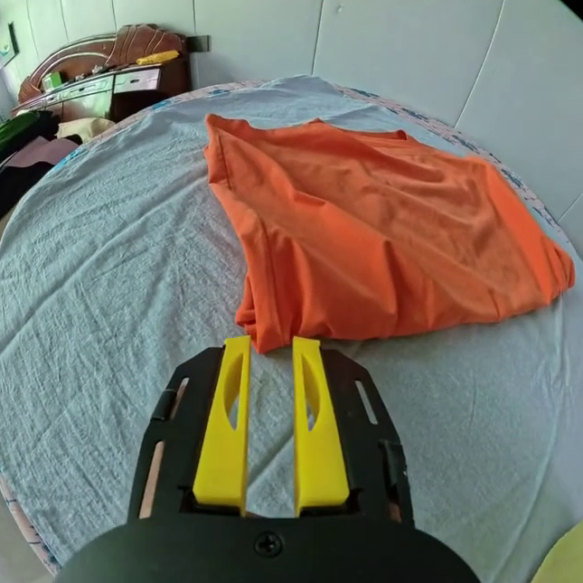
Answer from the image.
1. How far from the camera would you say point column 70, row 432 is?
17.0 cm.
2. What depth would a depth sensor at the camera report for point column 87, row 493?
14.0 cm.
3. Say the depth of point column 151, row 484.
4.9 cm.
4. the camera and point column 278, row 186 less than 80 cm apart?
Yes.
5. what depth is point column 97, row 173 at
41.3 cm.
